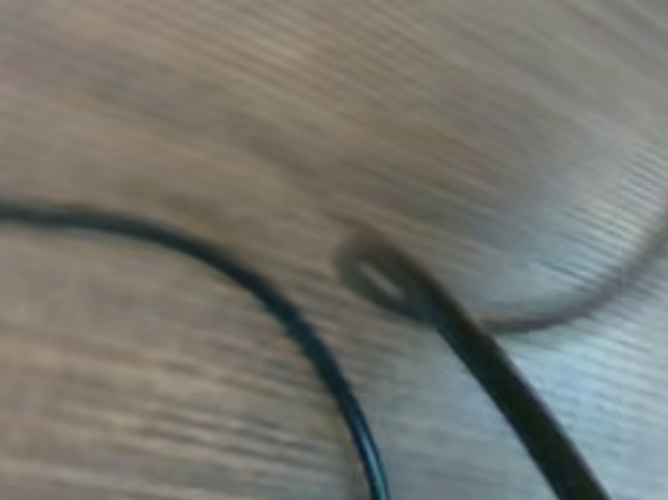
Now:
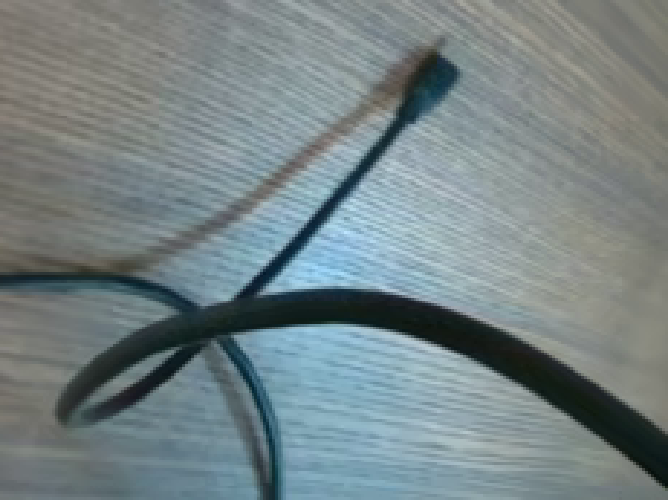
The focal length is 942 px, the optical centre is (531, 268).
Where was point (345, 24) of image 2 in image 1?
out of view
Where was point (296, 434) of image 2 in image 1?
[409, 465]
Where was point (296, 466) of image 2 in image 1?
out of view
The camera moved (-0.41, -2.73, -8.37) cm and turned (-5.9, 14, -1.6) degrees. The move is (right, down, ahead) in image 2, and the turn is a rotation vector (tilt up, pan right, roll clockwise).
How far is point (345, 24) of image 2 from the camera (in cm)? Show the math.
Match in image 1: out of view, so can't triangulate
Depth by eye ≈ 23.9 cm
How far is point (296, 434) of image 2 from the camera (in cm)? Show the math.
Match in image 1: (409, 465)
Lens distortion: small
Corrected for the turn = (409, 465) rotated by (5.9, -14, 1.6) degrees = (162, 368)
Shift in x = 162 - 296 = -134 px
Pixels from centre = 162 - 531 = -369 px
Depth = (focal length × move right - pixels from centre × move ahead) / shift = (942 × (-0.41) - (-369) × (-8.37)) / (-134) = (-386.22 - 3088.53) / (-134) = -3474.75 / (-134) = 25.9 cm
